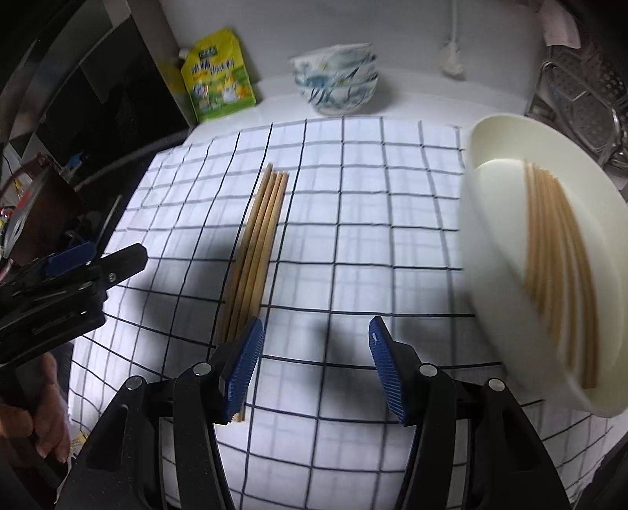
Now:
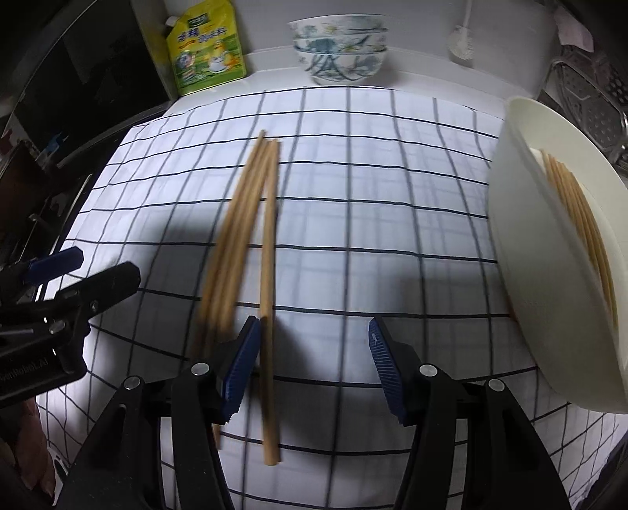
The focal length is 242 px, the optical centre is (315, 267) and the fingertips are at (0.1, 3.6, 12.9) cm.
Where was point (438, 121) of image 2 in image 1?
[423, 143]
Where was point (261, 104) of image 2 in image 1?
[270, 137]
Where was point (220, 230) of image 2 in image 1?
[238, 250]
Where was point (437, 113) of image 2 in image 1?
[422, 136]
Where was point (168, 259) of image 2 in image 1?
[198, 273]
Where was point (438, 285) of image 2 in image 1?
[407, 290]
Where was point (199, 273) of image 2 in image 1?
[223, 283]
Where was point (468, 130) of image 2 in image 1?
[451, 148]
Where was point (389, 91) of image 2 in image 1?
[379, 118]
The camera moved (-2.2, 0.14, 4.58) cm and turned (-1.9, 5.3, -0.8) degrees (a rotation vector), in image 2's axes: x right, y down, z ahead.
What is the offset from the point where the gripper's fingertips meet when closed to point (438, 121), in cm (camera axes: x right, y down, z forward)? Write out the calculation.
Match in image 1: (423, 143)
Lens distortion: too large to triangulate
Depth ≈ 19.2 cm
Right of the camera ≈ 12.7 cm
Down from the camera ≈ -15.1 cm
From the fingertips = (right, down, depth) - fingertips = (12.7, -15.1, 19.2) - (0.1, 3.6, 12.9) = (12.6, -18.7, 6.3) cm
Between the fingers? no
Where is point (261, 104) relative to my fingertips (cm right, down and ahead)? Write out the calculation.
Match in image 1: (270, 137)
Lens distortion: too large to triangulate
Depth ≈ 21.3 cm
Right of the camera ≈ -5.8 cm
Down from the camera ≈ -17.6 cm
From the fingertips = (right, down, depth) - fingertips = (-5.8, -17.6, 21.3) - (0.1, 3.6, 12.9) = (-5.9, -21.2, 8.4) cm
Between the fingers? no
